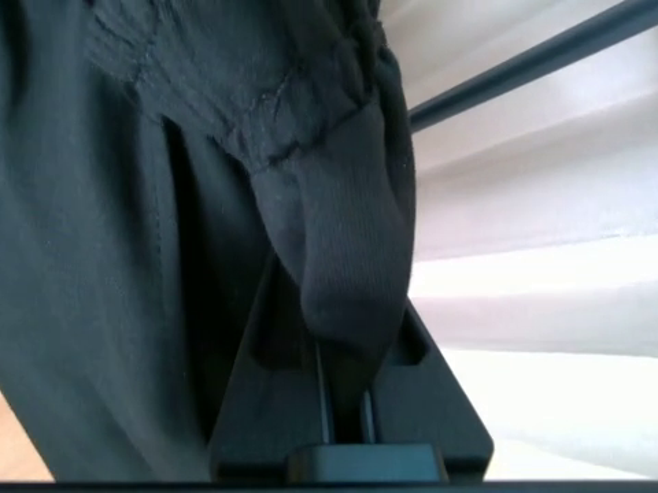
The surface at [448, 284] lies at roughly 0.695m from the camera.
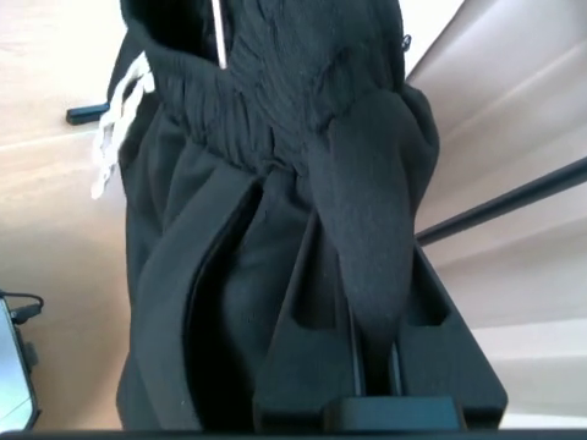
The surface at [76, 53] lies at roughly 1.285m from the camera.
